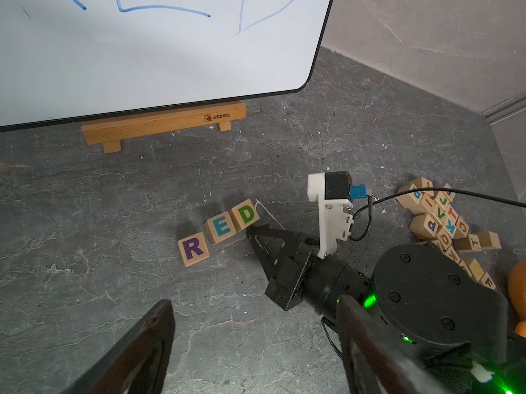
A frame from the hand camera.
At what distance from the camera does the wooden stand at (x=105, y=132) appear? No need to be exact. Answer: It's 9 inches away.
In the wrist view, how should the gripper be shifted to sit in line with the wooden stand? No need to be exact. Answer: Correction is 6 inches left and 1 inch up.
